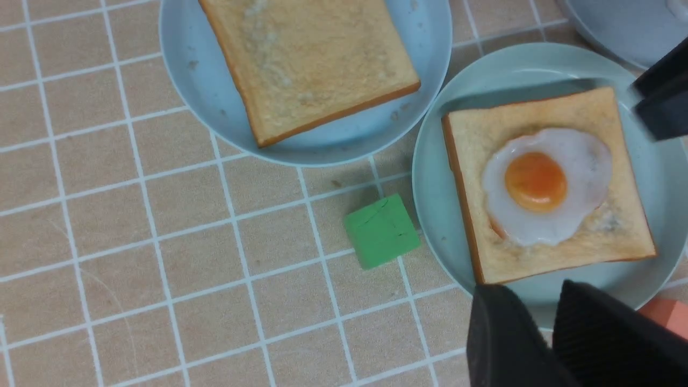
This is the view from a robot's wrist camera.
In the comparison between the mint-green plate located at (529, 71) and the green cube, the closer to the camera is the green cube.
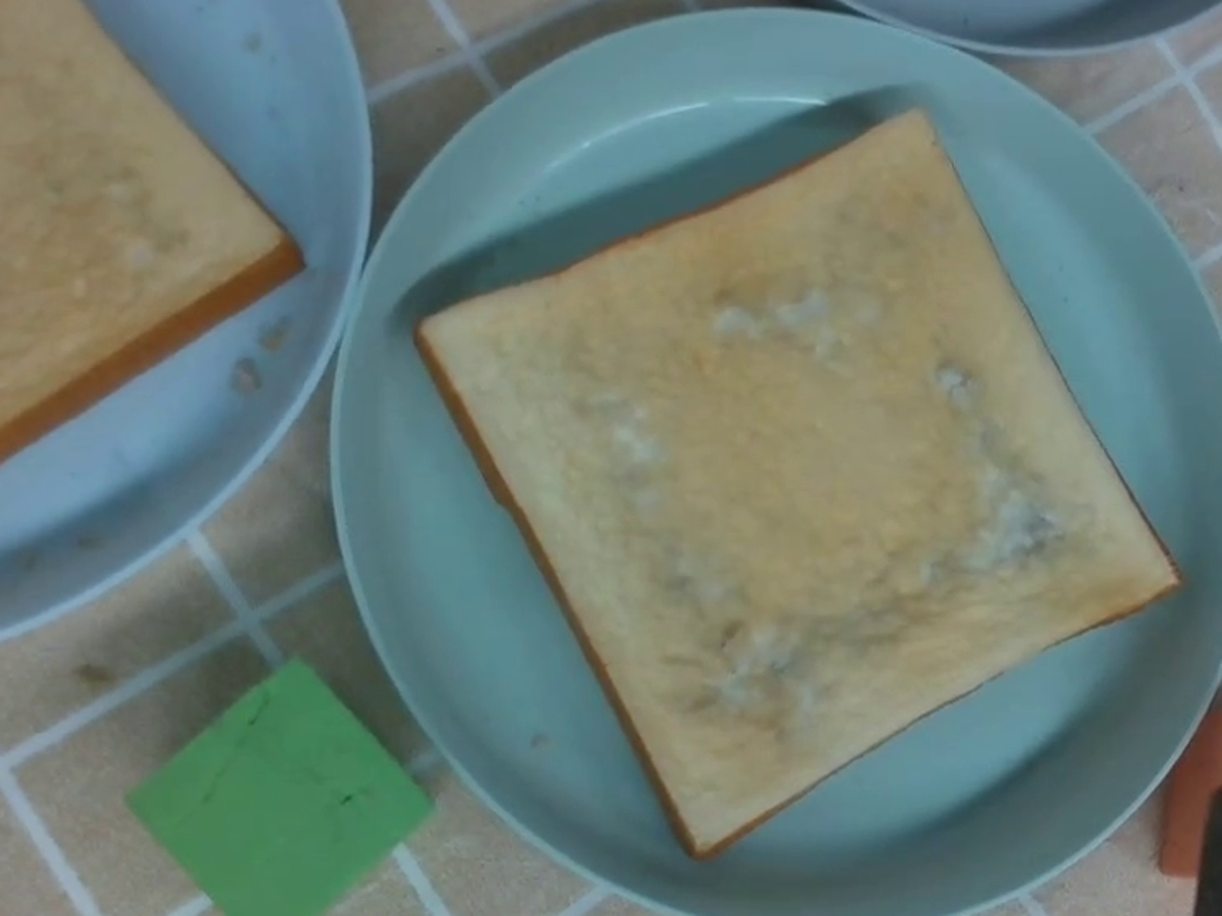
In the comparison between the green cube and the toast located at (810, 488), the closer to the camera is the green cube.
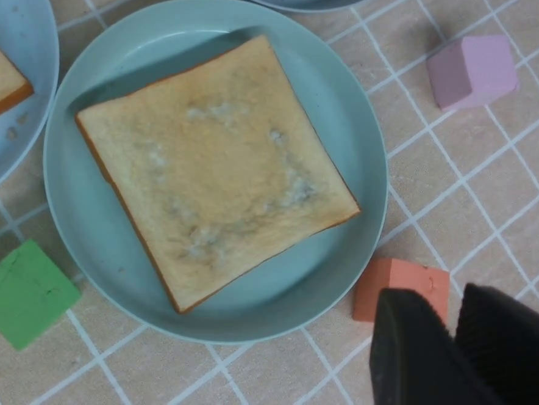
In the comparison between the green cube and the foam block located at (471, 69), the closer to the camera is the green cube.
